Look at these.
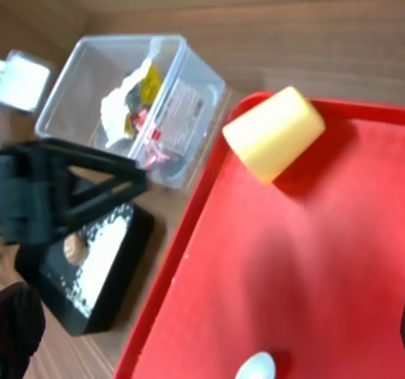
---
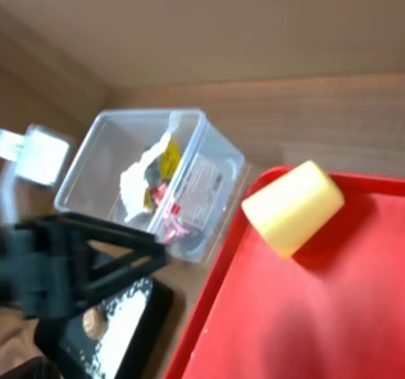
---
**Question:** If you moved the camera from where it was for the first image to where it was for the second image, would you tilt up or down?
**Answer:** Up.

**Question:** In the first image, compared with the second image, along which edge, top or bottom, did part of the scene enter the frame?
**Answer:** Bottom.

